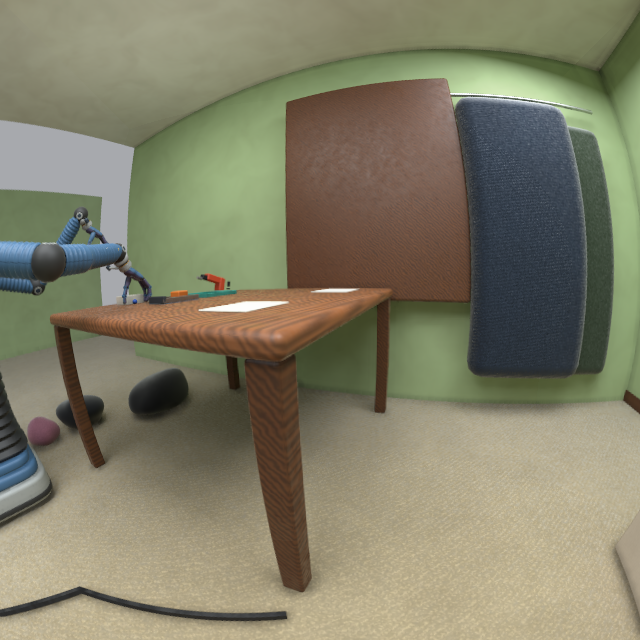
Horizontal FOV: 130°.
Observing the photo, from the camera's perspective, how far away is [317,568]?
635mm

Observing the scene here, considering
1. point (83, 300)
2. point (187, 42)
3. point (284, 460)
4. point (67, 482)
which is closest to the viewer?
point (284, 460)

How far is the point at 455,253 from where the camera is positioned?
4.880 feet

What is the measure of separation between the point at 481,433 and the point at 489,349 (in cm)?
48.1

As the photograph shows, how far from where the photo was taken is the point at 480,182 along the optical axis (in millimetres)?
1280

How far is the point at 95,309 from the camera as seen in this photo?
93.9 centimetres

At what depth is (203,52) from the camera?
1333mm

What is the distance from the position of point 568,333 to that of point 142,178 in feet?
13.746

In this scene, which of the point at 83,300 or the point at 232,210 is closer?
the point at 232,210

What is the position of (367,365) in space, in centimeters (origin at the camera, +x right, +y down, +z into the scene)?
(33.4, 32.0, 195.0)

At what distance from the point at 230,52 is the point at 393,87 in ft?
4.228

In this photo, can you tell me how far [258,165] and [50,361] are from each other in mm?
3656

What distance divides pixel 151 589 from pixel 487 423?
180.0cm

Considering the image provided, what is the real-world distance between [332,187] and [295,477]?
5.507 ft

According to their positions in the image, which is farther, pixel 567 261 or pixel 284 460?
pixel 567 261

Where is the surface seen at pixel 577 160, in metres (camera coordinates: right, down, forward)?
(1.638, -1.015, 1.047)

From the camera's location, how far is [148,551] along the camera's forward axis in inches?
23.70

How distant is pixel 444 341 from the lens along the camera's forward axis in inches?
68.06

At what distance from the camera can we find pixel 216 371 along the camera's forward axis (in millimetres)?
2495

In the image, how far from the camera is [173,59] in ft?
4.323

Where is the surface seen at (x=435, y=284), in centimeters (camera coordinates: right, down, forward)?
(68.1, -20.9, 156.1)

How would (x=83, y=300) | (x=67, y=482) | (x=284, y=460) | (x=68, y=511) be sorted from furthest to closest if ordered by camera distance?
(x=83, y=300) > (x=67, y=482) > (x=68, y=511) > (x=284, y=460)

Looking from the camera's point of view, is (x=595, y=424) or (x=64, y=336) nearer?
(x=64, y=336)
